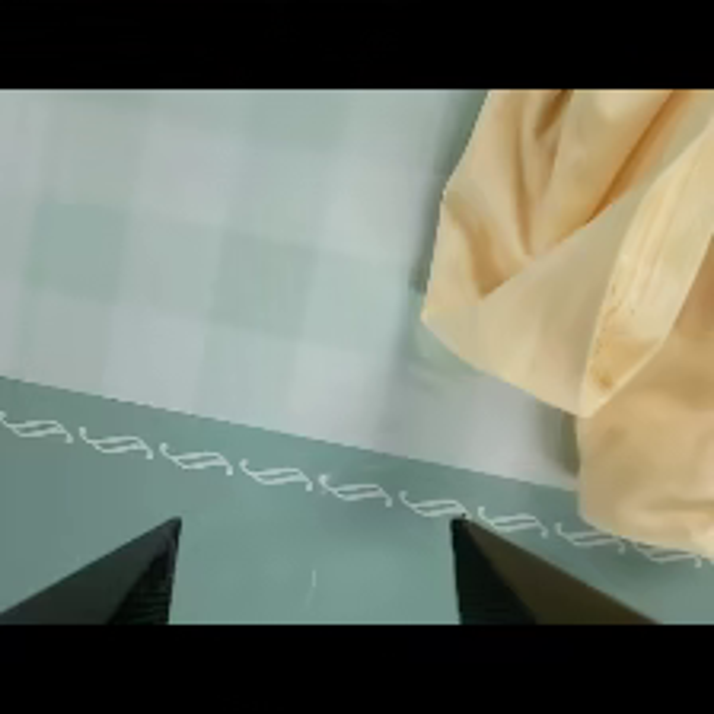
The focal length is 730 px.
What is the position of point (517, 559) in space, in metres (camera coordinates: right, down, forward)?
(0.047, 0.037, 0.165)

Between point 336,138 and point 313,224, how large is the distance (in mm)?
36

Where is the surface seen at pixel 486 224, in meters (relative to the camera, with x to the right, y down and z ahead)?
(0.072, -0.071, 0.300)

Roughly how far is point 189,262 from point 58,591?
18.9 centimetres

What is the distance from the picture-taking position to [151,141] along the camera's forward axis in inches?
11.84

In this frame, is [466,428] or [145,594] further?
[466,428]

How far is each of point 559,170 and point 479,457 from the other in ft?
0.408

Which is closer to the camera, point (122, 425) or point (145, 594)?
point (145, 594)

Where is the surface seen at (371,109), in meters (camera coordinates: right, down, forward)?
(0.025, -0.119, 0.303)

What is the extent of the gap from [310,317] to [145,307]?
0.071m

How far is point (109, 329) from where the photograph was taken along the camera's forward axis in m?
0.313

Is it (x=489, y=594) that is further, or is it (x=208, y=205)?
(x=208, y=205)

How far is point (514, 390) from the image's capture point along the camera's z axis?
12.68 inches

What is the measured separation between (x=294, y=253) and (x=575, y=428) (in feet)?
0.479

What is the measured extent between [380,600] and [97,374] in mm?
163

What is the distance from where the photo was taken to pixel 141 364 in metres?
0.316

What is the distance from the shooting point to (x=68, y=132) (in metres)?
0.300

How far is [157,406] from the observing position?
319 millimetres

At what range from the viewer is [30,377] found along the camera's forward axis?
1.037 feet

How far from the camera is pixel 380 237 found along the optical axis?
31.0 centimetres

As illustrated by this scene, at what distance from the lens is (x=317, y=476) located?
1.069 ft
